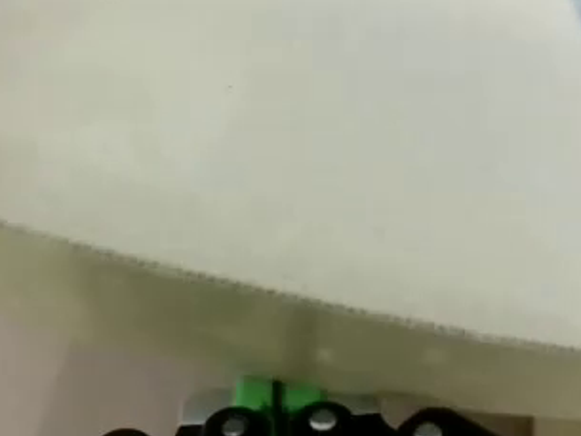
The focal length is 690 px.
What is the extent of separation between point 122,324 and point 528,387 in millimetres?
73

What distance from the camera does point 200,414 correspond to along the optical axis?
12.7 centimetres

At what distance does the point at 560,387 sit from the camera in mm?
112

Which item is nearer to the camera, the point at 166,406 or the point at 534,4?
the point at 534,4

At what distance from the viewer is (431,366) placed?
114 mm

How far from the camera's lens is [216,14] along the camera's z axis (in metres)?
0.21

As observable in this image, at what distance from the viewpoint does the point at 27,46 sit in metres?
0.19

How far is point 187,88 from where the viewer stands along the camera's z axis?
18.5 cm

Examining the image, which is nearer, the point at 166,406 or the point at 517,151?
the point at 517,151

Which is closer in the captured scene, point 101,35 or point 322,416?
point 322,416

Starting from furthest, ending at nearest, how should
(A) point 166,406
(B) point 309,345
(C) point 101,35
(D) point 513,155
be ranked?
1. (A) point 166,406
2. (C) point 101,35
3. (D) point 513,155
4. (B) point 309,345

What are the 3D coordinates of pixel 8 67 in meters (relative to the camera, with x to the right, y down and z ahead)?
(-0.082, -0.043, 0.186)

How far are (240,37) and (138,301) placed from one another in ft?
0.37

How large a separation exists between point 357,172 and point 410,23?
69mm

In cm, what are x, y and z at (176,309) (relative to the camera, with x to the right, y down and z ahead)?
(-1.9, 1.5, 11.4)

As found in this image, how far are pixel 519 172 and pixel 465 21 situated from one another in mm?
66

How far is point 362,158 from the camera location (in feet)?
0.57

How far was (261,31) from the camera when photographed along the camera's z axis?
0.20m

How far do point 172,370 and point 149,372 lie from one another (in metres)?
0.01

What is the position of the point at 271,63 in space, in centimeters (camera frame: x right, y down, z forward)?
(-0.5, -4.4, 19.5)

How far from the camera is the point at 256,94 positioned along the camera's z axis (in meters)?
0.19

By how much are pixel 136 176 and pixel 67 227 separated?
0.02 metres

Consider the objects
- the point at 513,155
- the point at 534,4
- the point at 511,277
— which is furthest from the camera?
the point at 534,4
